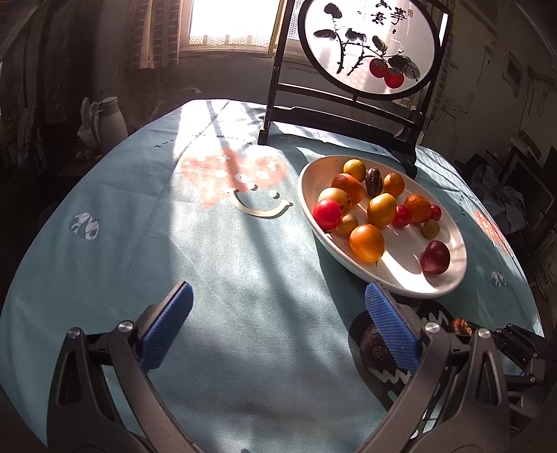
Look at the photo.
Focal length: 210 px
[request] How far into the scene is the surface at 301,283, counting from the camera (millimeters)? Digits only.
[reply] 186
[request] Distance from the surface at 406,148 to the surface at 224,173 (millimeters)? Digits only.
[reply] 426
[request] Any white jug in view?
[reply] Yes
